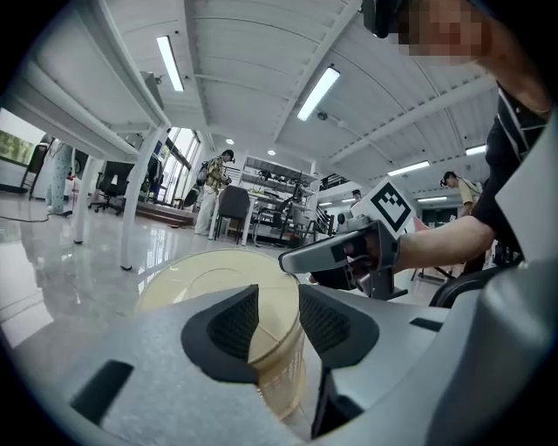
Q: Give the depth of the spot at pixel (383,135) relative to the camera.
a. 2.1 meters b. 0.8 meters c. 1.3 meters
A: a
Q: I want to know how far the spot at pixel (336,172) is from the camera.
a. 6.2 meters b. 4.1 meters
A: b
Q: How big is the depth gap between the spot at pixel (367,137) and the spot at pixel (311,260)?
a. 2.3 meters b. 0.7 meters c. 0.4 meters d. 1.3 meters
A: a
